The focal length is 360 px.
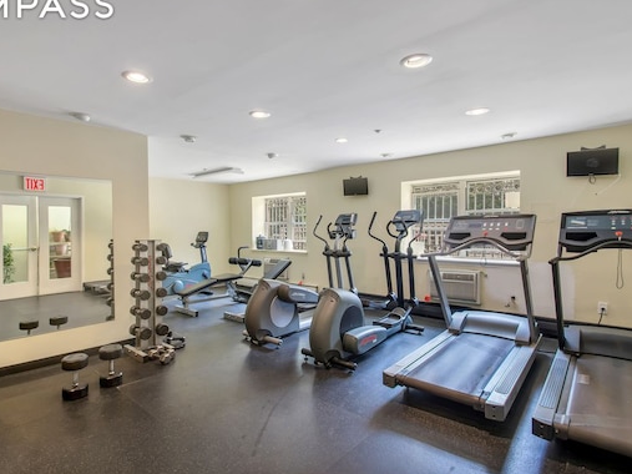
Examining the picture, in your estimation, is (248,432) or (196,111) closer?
(248,432)

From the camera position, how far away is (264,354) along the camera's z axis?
3847 millimetres

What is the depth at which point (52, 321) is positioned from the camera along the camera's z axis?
3463 mm

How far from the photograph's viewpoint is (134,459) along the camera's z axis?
6.74ft

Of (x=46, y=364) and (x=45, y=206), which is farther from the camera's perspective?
(x=45, y=206)

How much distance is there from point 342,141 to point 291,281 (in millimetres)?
3640

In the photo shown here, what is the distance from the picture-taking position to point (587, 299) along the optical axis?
443cm

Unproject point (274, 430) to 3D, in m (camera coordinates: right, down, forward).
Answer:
(-0.29, 1.32, 2.41)

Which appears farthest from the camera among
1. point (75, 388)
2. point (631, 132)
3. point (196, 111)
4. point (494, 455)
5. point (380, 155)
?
point (380, 155)

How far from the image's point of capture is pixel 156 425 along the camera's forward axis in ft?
7.91

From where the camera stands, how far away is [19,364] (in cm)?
314

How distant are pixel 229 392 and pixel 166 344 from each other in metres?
1.19

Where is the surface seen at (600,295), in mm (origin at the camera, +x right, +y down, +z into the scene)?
(3231, 662, 4362)

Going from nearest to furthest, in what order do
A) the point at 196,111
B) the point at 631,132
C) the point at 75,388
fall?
1. the point at 75,388
2. the point at 196,111
3. the point at 631,132

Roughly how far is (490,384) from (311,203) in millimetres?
4771

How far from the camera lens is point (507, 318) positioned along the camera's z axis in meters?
4.10

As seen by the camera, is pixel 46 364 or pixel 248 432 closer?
pixel 248 432

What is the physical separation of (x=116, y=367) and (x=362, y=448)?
2.55 meters

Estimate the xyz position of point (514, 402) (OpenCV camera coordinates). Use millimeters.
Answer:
(1548, 1303, 2957)

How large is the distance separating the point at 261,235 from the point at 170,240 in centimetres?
204

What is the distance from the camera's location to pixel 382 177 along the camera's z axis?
601 centimetres

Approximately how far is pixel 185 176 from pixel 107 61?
5329 millimetres

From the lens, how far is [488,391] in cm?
269
